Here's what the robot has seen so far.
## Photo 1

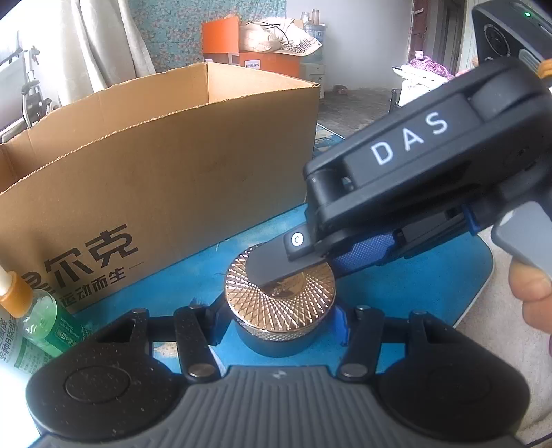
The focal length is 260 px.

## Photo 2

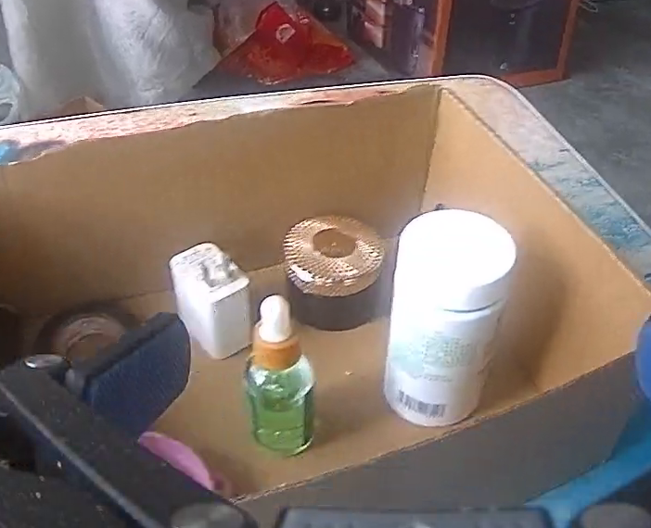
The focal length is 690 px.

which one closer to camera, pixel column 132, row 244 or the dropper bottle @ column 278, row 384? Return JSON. {"answer": "dropper bottle @ column 278, row 384"}
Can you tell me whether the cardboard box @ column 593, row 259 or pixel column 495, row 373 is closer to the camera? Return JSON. {"answer": "cardboard box @ column 593, row 259"}
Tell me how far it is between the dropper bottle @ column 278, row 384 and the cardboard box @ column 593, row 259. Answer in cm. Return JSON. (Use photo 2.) {"answer_cm": 16.0}
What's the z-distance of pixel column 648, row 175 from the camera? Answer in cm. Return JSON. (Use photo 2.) {"answer_cm": 138.2}
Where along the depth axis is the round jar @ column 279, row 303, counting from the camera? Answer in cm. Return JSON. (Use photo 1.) {"answer_cm": 11.6}
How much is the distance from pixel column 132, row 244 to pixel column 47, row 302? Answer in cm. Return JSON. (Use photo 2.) {"answer_cm": 6.8}
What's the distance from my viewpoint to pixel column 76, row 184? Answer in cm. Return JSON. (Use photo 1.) {"answer_cm": 10.4}
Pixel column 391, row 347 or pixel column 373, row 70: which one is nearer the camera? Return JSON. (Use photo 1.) {"answer": "pixel column 391, row 347"}
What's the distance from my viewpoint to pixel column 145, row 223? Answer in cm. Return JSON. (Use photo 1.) {"answer_cm": 15.1}
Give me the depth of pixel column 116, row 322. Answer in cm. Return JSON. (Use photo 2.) {"answer_cm": 39.6}
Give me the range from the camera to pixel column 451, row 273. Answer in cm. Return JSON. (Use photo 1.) {"answer_cm": 18.9}
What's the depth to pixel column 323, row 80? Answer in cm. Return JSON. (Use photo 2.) {"answer_cm": 166.4}
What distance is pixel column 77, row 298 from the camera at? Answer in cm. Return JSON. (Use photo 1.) {"answer_cm": 14.3}
